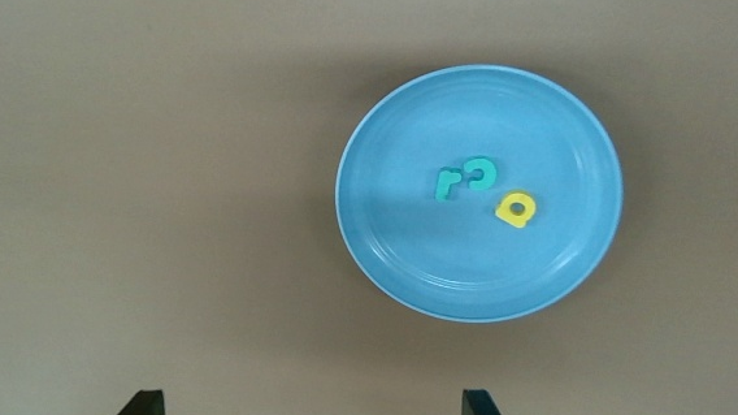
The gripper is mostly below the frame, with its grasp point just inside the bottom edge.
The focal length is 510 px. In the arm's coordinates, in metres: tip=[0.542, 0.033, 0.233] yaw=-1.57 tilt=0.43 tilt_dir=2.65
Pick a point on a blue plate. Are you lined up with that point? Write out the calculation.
Blue plate: at (428, 237)
Going straight down, the gripper lands at: (398, 155)
Gap right in the picture ≈ 0.025 m
Gap up in the picture ≈ -0.066 m
Picture right, in the arm's axes = (cos(yaw), sin(yaw)) = (cos(-1.57), sin(-1.57)) = (0.001, -1.000)
Picture up, in the arm's axes = (-sin(yaw), cos(yaw)) = (1.000, 0.001)
Move = gap right × picture right + gap up × picture up = 0.025 × (0.001, -1.000) + (-0.066) × (1.000, 0.001) = (-0.066, -0.025) m
Target = tip + move = (0.542, 0.033) + (-0.066, -0.025) = (0.476, 0.008) m
Distance to move = √((-0.066)² + (-0.025)²) = 0.071 m
Lined up (within 0.02 m)? 0.071 ≥ 0.02, so no
